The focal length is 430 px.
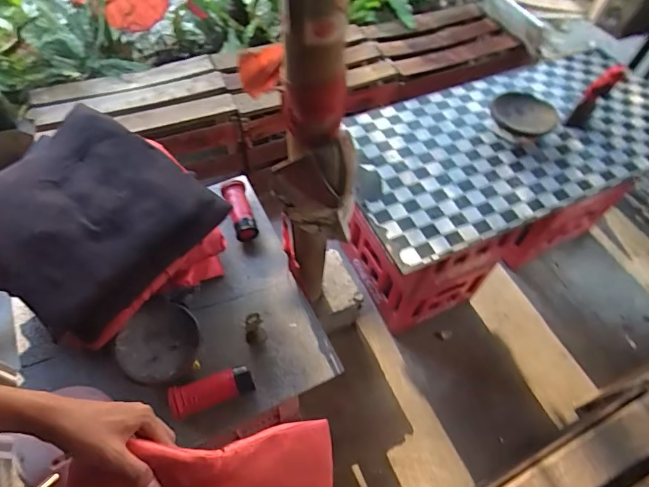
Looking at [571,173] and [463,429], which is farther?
[463,429]

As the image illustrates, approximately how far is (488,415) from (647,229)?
1093 mm

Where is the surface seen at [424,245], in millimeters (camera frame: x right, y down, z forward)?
(211, 3, 901)

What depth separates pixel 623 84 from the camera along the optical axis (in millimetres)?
1286

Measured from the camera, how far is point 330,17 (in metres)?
0.476

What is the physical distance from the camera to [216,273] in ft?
3.284

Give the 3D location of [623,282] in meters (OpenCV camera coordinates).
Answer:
(1.087, 0.143, 1.547)

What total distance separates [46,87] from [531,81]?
1557 millimetres

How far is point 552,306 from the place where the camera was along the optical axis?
1.505 m

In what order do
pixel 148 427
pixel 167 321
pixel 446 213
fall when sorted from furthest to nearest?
pixel 446 213, pixel 167 321, pixel 148 427

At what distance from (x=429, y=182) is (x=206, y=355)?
0.636 meters

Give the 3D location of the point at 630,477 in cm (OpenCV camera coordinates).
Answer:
(61.0, 46.5, 84.7)

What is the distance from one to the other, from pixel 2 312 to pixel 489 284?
62.70 inches

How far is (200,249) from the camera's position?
939mm

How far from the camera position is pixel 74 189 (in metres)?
0.726

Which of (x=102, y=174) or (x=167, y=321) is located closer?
(x=102, y=174)

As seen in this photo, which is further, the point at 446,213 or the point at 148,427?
the point at 446,213

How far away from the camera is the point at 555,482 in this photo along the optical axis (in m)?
0.823

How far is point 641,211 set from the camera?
175.9 cm

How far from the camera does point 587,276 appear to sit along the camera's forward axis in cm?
153.7

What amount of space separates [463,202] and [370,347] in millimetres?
563

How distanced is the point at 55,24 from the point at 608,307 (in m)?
2.052

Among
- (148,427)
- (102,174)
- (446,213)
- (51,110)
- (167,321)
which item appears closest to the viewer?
(148,427)
